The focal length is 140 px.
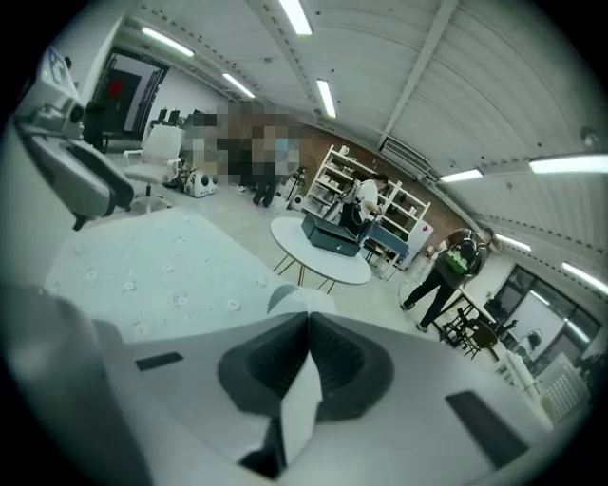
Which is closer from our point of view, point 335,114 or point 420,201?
point 335,114

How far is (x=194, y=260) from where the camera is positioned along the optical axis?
246 mm

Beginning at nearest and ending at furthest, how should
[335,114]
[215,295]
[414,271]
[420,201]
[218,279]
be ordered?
[215,295] → [218,279] → [335,114] → [420,201] → [414,271]

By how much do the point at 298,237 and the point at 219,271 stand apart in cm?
35.2

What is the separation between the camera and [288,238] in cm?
52.1

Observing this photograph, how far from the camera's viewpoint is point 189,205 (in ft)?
5.23

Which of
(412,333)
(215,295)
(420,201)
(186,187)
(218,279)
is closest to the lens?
(215,295)

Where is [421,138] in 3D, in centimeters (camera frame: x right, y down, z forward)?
(230.7, -213.8, 213.2)

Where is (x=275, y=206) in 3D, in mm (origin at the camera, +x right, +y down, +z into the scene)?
(-808, -821, 3299)

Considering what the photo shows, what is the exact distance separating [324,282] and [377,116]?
11.487ft

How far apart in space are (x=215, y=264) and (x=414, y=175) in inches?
191.65

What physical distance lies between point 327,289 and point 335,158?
3677 mm

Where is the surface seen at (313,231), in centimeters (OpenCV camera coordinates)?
(1.2, -4.0, 58.2)

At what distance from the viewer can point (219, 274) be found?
0.25 metres

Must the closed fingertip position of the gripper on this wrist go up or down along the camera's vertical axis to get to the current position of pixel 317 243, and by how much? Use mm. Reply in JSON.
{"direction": "up", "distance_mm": 43}

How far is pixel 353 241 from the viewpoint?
662 mm

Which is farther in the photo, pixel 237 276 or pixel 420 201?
pixel 420 201

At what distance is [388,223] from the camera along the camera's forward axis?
12.166 ft

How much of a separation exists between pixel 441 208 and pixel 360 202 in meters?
3.59

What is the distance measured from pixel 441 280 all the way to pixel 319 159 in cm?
423.7

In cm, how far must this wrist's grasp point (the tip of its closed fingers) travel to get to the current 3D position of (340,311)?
141.9

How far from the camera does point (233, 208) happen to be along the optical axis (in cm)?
219.7

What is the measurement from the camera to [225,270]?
27.1 cm

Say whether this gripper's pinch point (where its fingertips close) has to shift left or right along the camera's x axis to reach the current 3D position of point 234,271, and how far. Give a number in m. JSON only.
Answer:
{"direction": "left", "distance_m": 0.153}

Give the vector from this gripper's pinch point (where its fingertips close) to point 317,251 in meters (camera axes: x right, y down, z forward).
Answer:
(0.037, -0.014, 0.438)

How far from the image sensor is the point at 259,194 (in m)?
2.80

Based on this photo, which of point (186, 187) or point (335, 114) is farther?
point (335, 114)
